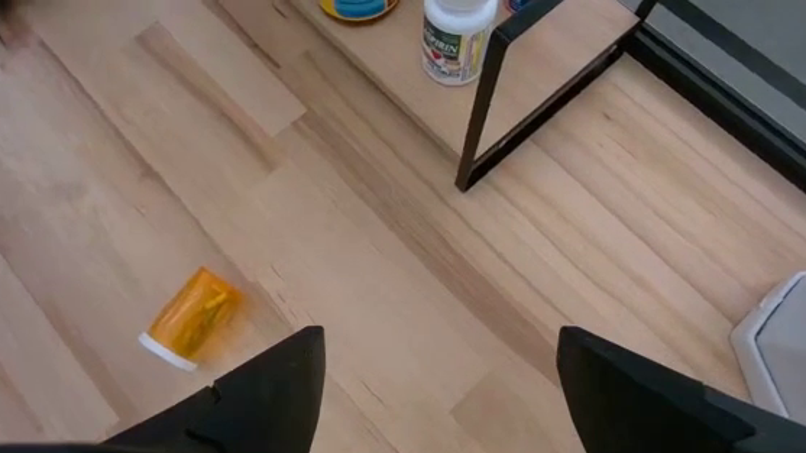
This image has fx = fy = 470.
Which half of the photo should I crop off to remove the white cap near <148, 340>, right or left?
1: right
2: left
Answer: 2
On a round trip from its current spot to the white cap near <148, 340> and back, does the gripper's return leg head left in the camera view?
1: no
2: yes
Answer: 1
